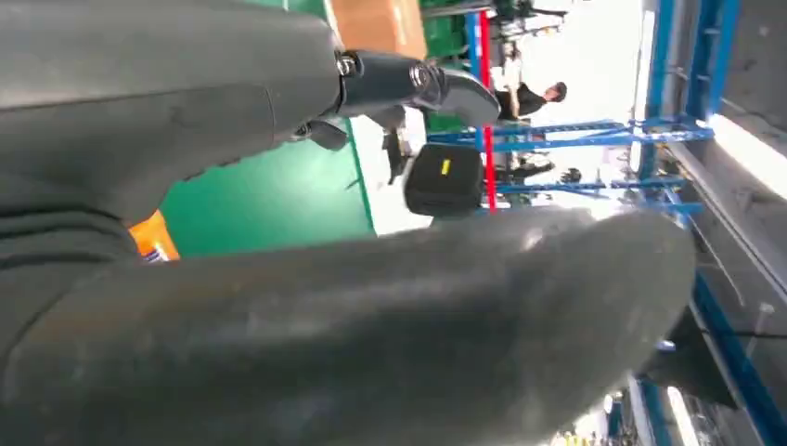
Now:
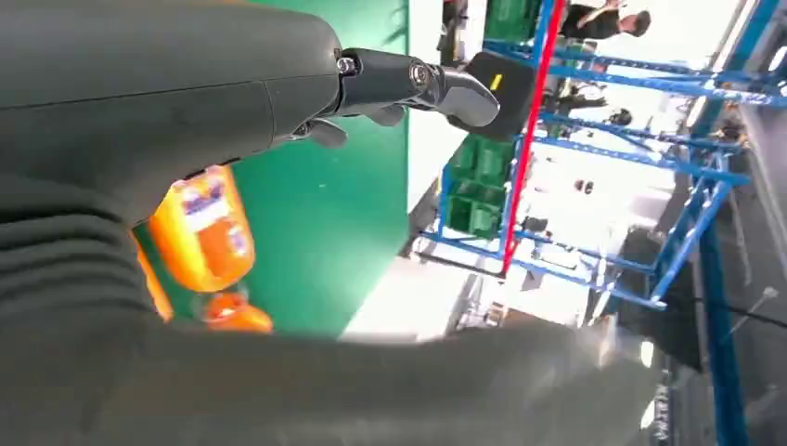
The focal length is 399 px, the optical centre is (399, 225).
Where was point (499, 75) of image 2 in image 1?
[447, 160]
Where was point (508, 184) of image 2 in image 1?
hidden
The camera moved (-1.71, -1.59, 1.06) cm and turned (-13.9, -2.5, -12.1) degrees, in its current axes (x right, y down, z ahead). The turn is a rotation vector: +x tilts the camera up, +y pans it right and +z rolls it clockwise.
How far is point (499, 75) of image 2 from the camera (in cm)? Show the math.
In image 1: (447, 160)
Lens distortion: small
With the camera's turn undone = (447, 160) rotated by (13.9, 2.5, 12.1) degrees = (493, 69)
Parallax in x = 493 - 499 = -6 px, too small to triangulate
Estimated depth: about 106.8 cm
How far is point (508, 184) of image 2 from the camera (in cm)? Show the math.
In image 1: hidden, so can't triangulate
Estimated depth: about 273.2 cm
